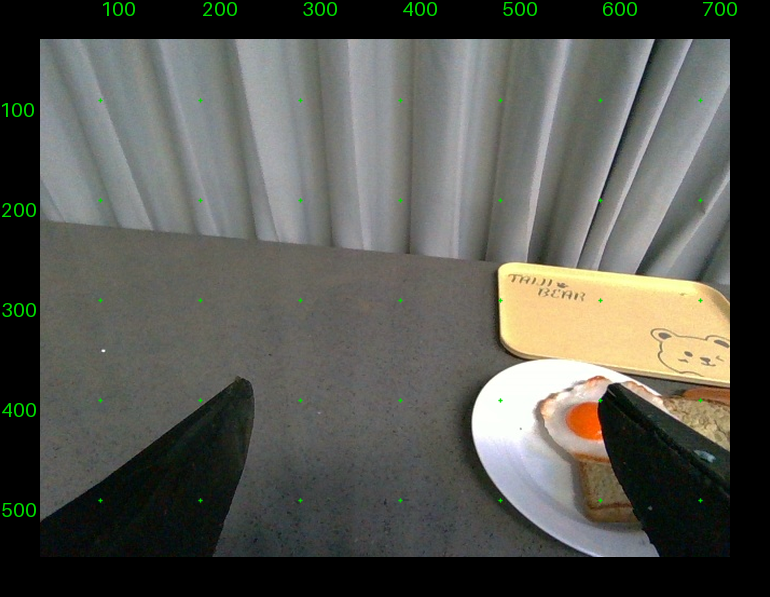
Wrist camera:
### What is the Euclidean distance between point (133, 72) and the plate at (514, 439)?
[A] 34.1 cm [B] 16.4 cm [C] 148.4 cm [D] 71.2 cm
D

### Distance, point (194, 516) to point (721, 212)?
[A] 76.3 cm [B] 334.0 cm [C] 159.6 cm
A

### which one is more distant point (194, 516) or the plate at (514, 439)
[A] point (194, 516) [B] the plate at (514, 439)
B

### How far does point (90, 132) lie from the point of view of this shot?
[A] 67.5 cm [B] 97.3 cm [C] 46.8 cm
A

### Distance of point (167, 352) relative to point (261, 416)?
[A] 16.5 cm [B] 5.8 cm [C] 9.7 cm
A

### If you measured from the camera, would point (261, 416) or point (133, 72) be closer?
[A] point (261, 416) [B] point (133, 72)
A

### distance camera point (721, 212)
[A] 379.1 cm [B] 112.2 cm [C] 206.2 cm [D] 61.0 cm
D

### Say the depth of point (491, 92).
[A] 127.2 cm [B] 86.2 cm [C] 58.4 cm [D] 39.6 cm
C

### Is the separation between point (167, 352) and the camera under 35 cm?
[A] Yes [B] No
B

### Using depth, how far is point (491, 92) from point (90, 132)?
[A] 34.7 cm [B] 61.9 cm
B

